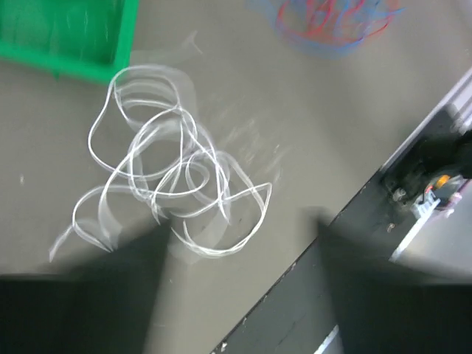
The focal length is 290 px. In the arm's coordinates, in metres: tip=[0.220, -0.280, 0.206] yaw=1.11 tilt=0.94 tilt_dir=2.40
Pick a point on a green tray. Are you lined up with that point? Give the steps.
Green tray: pixel (79, 38)
Spot straight below the gripper: (183, 196)
Error right in the image: about -0.107 m
Error up in the image: about 0.161 m
Image right, in the arm's axes = (cos(yaw), sin(yaw)) = (cos(1.11), sin(1.11)) = (0.445, 0.896)
Image up, in the arm's axes = (-sin(yaw), cos(yaw)) = (-0.896, 0.445)
Move = error right * image right + error up * image up = -0.107 * (0.445, 0.896) + 0.161 * (-0.896, 0.445) = (-0.192, -0.024) m
Target = tip + move = (0.220, -0.280) + (-0.192, -0.024) = (0.028, -0.304) m
Length of the move = sqrt((-0.192)^2 + (-0.024)^2) = 0.193 m
Lined up (within 0.02 m)? 0.193 >= 0.02, so no
